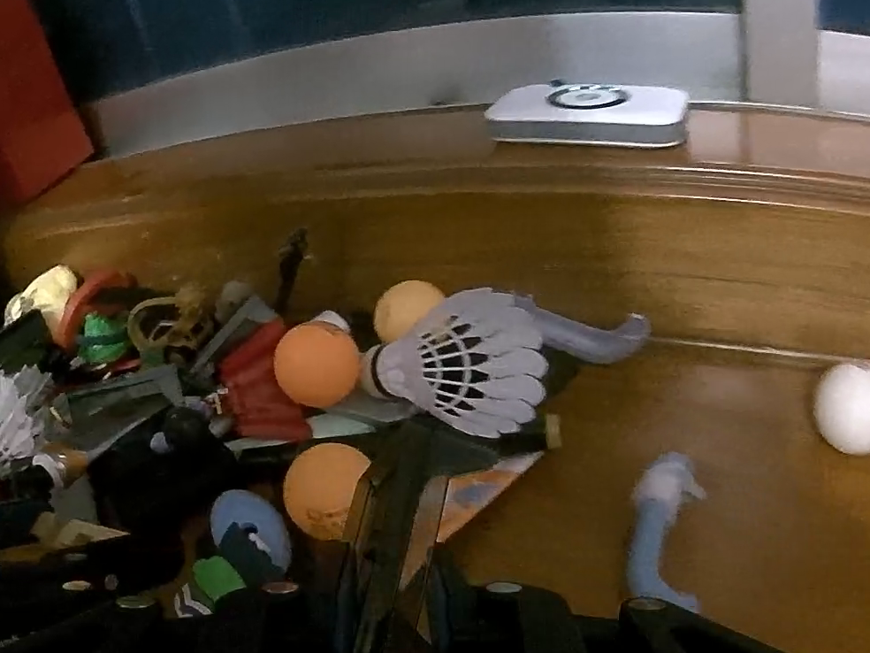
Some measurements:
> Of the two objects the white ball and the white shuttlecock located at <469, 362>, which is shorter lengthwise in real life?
The white ball
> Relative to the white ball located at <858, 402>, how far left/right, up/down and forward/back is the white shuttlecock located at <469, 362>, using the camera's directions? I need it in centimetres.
Left by 15.6 cm; up by 1.8 cm; forward by 7.6 cm
